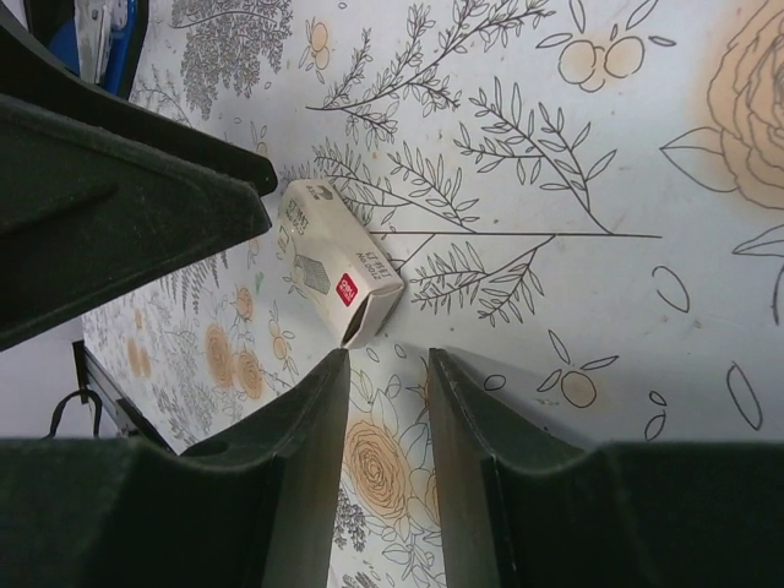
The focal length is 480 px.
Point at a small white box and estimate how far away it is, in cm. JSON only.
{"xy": [336, 262], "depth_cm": 15.7}
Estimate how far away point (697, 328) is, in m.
0.097
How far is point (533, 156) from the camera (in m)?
0.119
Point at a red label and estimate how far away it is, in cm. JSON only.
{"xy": [347, 288], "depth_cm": 15.4}
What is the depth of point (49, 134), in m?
0.105
